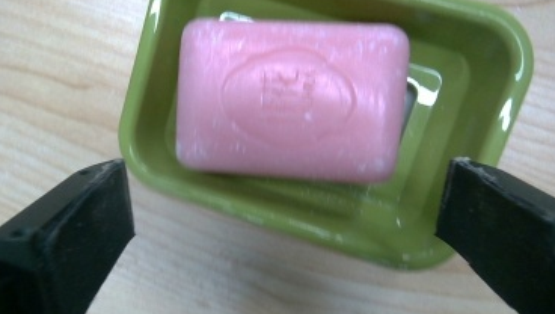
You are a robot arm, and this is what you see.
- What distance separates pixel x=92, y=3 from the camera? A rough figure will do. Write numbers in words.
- Fifteen centimetres.
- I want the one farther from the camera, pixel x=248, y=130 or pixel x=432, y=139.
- Pixel x=432, y=139.
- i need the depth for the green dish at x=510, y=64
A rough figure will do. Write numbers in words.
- Ten centimetres.
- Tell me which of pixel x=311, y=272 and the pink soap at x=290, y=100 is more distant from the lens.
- Pixel x=311, y=272.
